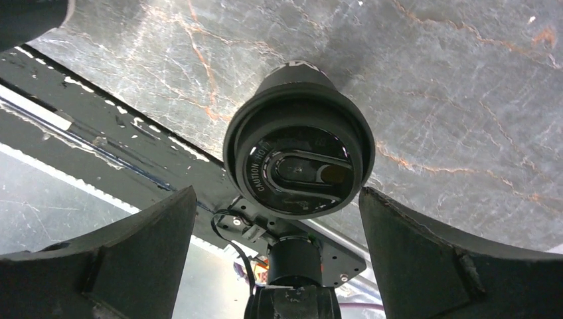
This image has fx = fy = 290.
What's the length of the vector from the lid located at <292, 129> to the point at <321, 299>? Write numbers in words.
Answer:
Eighteen centimetres
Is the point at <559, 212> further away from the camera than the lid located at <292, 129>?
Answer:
Yep
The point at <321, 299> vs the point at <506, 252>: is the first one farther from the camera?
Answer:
Yep
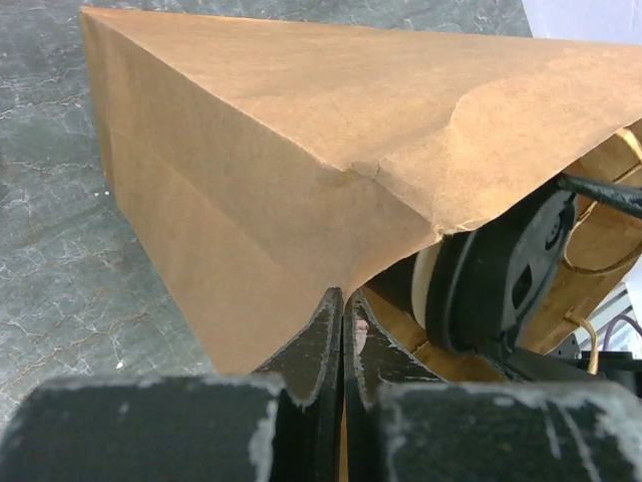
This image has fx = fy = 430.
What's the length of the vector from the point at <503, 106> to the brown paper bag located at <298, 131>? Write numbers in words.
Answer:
Seven centimetres
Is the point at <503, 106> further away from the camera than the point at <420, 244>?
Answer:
Yep
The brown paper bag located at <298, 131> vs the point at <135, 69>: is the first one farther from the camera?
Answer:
Nope
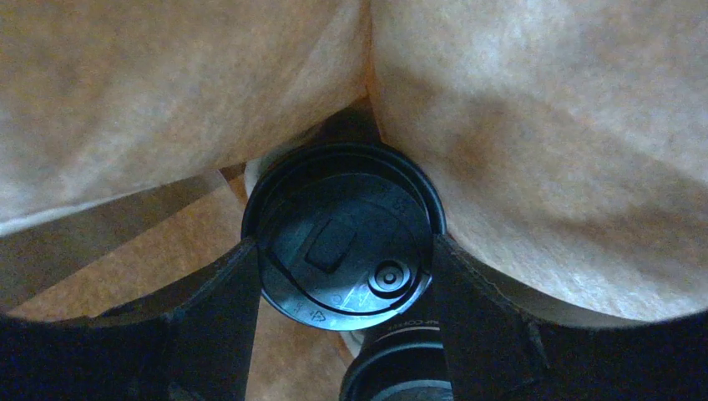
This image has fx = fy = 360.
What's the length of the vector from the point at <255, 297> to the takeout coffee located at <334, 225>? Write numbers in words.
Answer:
Four centimetres
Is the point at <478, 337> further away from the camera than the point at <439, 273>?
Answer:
Nope
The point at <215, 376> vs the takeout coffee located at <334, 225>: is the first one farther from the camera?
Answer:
Nope
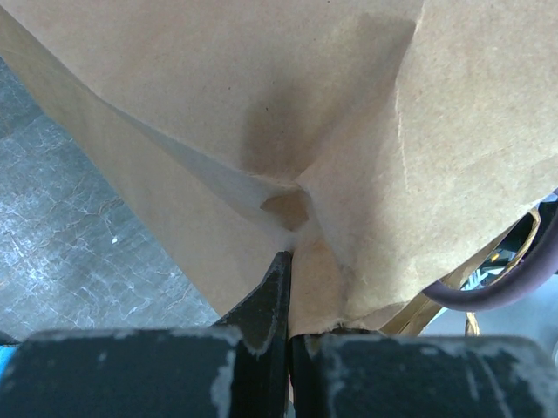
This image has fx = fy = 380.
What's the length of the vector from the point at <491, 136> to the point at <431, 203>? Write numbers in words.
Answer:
Two centimetres
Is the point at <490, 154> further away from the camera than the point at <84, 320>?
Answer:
Nope
